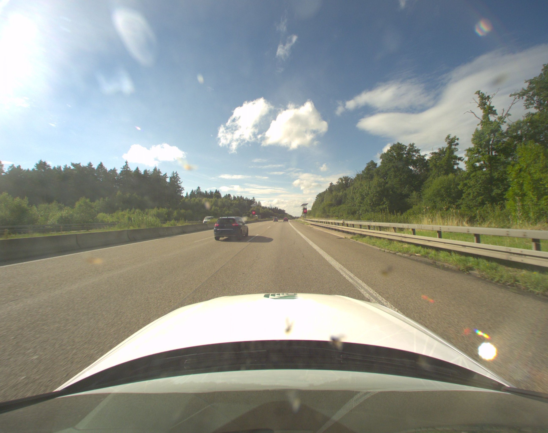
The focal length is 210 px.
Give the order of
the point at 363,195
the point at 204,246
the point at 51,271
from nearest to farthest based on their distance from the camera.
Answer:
the point at 51,271 → the point at 204,246 → the point at 363,195

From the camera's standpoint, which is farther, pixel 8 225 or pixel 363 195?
pixel 363 195

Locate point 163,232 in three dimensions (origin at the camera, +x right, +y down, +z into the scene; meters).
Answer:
(-10.36, 1.51, 18.52)

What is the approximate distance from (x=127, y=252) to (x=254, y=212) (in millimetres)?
69585

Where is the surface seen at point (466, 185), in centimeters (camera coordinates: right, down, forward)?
(3625, -568, 3934)

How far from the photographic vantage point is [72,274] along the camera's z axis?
19.4 feet

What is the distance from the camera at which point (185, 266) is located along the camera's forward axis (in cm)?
663

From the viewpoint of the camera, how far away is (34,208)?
96.8 feet

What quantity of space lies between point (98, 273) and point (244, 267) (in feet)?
13.8

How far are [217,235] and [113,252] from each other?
4836mm

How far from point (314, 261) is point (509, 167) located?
46.2 feet

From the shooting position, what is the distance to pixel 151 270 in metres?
6.10

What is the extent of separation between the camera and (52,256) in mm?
8740

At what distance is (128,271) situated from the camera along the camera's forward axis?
6023 millimetres

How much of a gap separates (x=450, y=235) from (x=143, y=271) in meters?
12.4

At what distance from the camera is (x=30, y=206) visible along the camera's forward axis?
28.5 m

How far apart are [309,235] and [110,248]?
1334 centimetres

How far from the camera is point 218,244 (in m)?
12.3

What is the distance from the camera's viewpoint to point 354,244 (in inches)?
443

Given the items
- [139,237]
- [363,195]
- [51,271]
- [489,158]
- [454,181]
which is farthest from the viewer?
[363,195]

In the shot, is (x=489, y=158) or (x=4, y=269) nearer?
(x=4, y=269)

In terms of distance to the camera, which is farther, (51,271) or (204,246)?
(204,246)

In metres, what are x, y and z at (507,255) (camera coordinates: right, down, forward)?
(5.45, 0.95, 4.88)
